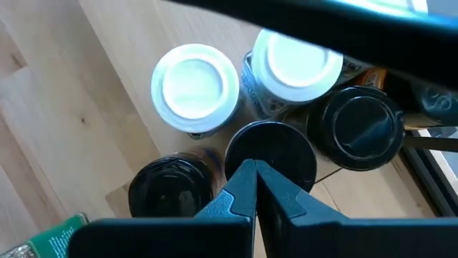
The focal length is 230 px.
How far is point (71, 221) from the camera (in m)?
0.248
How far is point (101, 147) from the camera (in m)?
0.267
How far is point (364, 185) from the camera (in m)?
0.262
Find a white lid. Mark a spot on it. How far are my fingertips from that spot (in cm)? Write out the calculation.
Where the fingertips would meet: pixel (256, 169), depth ≈ 10.9 cm
White lid: pixel (195, 79), depth ≈ 11.3 cm
Forward = object depth − fingertip depth = 11.3 − 10.9 = 0.4 cm
Right of the fingertips ≈ -2.9 cm
Down from the fingertips ≈ -4.3 cm
Distance = √(forward² + right² + down²) = √(0.4² + (-2.9)² + (-4.3)²) = 5.2 cm
